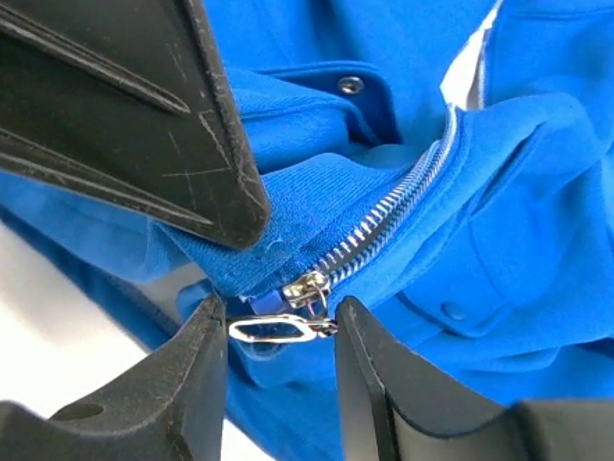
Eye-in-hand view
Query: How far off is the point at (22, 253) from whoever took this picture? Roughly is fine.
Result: 29 centimetres
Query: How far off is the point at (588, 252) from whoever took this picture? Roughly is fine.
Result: 39 centimetres
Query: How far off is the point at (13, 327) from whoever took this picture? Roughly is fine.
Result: 28 centimetres
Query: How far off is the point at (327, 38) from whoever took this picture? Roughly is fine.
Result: 27 centimetres
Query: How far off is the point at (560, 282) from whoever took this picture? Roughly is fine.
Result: 38 centimetres
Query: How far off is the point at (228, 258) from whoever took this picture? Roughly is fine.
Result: 15 centimetres
